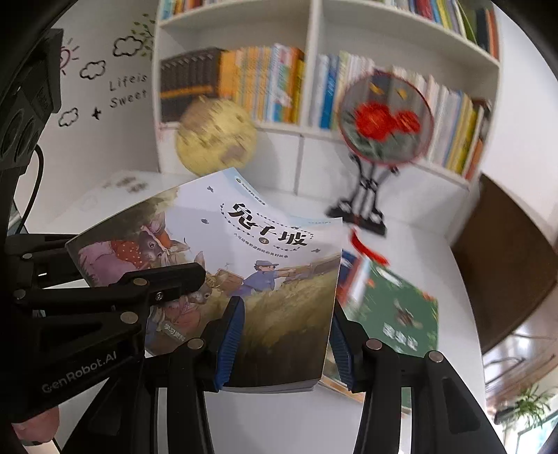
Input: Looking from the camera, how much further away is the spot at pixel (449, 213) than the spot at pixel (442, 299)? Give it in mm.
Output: 131 mm
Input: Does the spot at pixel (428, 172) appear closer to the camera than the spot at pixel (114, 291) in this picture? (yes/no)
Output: no
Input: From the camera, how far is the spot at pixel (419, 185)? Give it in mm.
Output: 465 mm
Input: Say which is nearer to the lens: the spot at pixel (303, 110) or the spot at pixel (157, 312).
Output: the spot at pixel (157, 312)
